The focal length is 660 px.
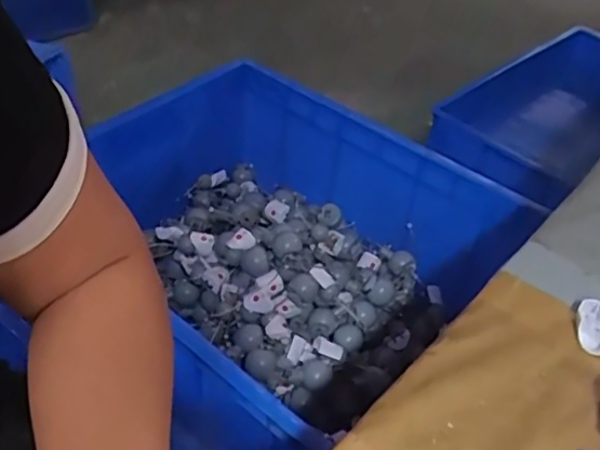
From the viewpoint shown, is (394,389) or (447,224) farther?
(447,224)

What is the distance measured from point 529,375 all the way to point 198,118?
83.2 centimetres

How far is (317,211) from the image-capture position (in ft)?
3.23

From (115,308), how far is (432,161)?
0.65 m

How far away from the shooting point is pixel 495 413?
0.39 meters

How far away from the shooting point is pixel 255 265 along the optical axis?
0.82m

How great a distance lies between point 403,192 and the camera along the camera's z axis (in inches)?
36.59

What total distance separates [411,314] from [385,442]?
547mm

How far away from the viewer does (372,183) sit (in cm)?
97.8

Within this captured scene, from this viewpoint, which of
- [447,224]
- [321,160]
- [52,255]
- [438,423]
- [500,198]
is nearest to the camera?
[52,255]

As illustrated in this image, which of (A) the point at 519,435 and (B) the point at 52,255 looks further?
(A) the point at 519,435

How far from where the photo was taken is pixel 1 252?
0.915 ft

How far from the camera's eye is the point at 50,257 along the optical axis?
297 mm

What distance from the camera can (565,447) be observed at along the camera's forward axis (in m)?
0.38

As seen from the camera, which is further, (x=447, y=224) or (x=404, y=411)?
(x=447, y=224)

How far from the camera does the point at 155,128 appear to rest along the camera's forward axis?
1186mm

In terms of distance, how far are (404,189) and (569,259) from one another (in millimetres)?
420

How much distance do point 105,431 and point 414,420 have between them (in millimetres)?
186

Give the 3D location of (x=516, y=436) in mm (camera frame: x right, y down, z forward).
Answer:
(124, 122, 380)

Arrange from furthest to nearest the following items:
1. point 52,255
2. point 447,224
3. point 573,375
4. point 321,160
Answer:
point 321,160
point 447,224
point 573,375
point 52,255

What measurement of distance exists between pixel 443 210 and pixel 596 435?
0.53 meters

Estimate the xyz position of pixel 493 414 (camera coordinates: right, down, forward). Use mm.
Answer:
(114, 112, 388)

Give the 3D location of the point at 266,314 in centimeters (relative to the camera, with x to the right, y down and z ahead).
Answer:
(-4.1, 10.8, 79.5)
